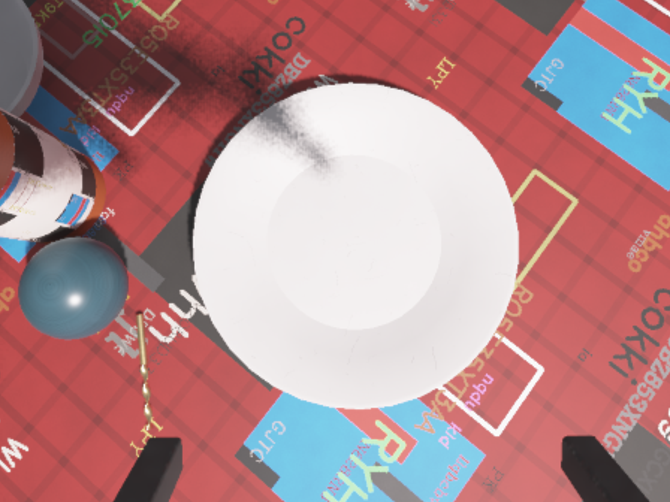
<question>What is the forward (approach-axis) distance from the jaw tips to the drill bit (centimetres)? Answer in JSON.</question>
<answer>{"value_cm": 18.0}</answer>
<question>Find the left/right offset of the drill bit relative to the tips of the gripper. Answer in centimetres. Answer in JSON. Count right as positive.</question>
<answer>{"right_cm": -12.0}</answer>
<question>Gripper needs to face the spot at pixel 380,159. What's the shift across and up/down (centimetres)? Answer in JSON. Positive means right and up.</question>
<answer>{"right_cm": 2.2, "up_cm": 5.9}</answer>
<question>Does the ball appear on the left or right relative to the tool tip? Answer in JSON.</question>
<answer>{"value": "left"}</answer>
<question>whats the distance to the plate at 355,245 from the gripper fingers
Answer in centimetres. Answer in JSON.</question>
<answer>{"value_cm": 20.1}</answer>
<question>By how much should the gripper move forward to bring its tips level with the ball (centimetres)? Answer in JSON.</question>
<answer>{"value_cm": 14.5}</answer>
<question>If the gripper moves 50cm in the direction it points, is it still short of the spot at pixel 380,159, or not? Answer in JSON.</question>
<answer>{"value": false}</answer>
